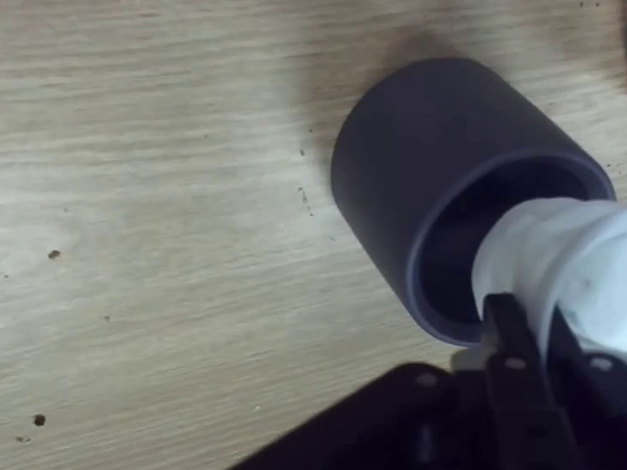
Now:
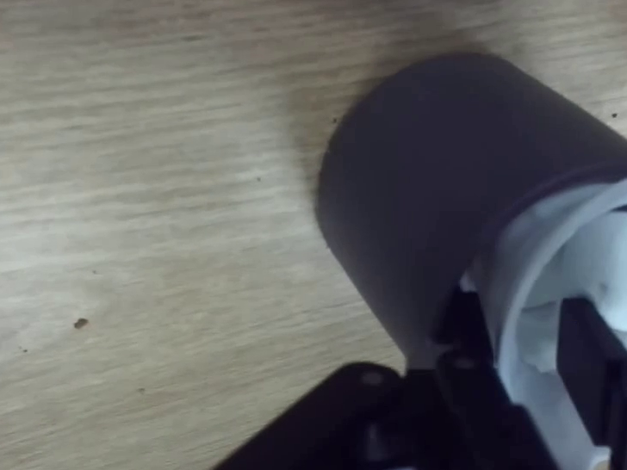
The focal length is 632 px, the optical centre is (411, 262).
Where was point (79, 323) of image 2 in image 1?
[53, 254]
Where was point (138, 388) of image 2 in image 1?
[102, 316]
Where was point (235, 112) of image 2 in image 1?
[185, 78]
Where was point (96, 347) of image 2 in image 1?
[66, 276]
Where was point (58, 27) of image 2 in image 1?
[37, 2]
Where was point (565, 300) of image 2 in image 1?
moved
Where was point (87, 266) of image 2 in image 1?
[59, 204]
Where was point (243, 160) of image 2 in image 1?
[192, 119]
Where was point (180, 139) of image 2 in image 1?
[138, 99]
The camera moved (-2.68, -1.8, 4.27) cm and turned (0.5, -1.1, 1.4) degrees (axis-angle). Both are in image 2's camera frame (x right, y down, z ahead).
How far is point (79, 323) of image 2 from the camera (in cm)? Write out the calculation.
Same point in image 1: (53, 254)
Lens distortion: small
Without the rotation = (53, 254) rotated by (-0.5, 1.1, -1.4) degrees = (69, 268)
Parallax in y = 268 − 323 = -55 px
Pixels from centre = 268 − 262 = 6 px
Depth = (focal length × move down − pixels from centre × move ahead) ÷ parallax = (632 × (-1.8) − 6 × 4.27) ÷ (-55) = (-1137.6 − 25.62) ÷ (-55) = -1163.22 ÷ (-55) = 21.1 cm
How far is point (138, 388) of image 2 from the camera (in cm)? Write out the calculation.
Same point in image 1: (102, 316)
Lens distortion: small
Without the rotation = (102, 316) rotated by (-0.5, 1.1, -1.4) degrees = (118, 328)
Parallax in y = 328 − 388 = -60 px
Pixels from centre = 328 − 262 = 66 px
Depth = (focal length × move down − pixels from centre × move ahead) ÷ parallax = (632 × (-1.8) − 66 × 4.27) ÷ (-60) = (-1137.6 − 281.82) ÷ (-60) = -1419.42 ÷ (-60) = 23.7 cm
